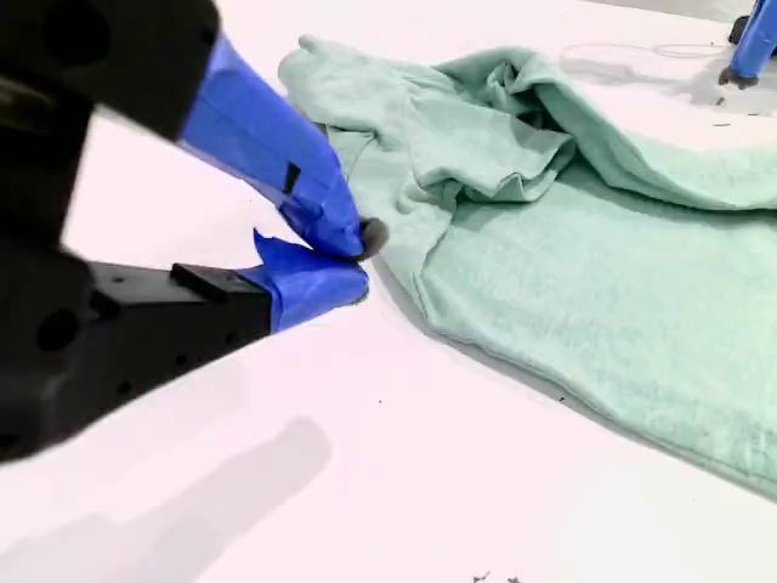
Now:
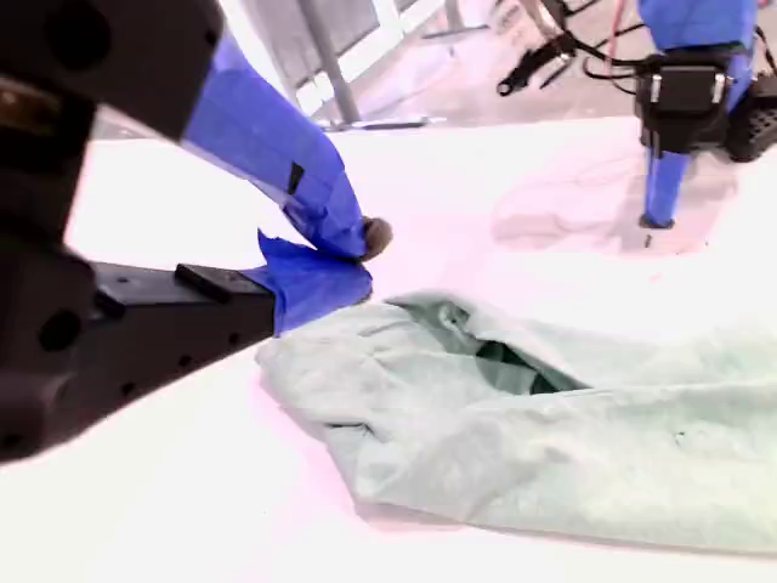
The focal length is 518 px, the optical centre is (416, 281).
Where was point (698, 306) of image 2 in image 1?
[767, 147]
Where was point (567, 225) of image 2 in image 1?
[639, 75]
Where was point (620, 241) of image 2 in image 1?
[691, 97]
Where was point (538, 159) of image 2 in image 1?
[618, 28]
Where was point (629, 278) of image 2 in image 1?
[696, 120]
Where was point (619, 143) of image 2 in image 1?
[705, 34]
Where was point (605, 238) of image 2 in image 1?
[675, 92]
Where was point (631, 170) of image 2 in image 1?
[714, 53]
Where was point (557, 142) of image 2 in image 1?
[641, 21]
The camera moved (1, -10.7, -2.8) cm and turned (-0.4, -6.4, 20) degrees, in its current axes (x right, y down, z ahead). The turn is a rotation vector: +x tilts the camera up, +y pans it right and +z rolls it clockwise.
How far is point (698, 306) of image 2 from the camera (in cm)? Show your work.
Match in image 1: (767, 147)
Lens distortion: too large to triangulate
Depth by eye ≈ 20.4 cm
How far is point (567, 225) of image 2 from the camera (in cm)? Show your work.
Match in image 1: (639, 75)
Lens distortion: too large to triangulate
Depth by eye ≈ 26.0 cm
